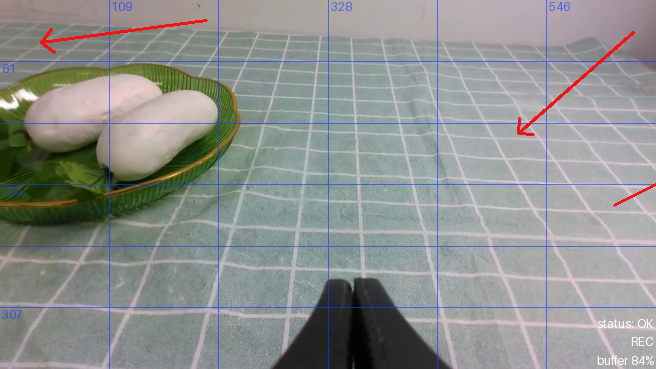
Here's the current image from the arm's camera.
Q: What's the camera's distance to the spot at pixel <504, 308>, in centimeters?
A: Around 29.9cm.
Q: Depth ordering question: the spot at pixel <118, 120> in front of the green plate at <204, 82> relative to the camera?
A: Yes.
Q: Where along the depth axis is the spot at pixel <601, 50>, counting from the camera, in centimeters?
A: Around 69.5cm.
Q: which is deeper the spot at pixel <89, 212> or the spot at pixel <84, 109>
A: The spot at pixel <84, 109>.
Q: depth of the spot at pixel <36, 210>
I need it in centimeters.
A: Around 30.5cm.
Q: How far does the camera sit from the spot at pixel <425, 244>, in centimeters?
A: Around 34.4cm.
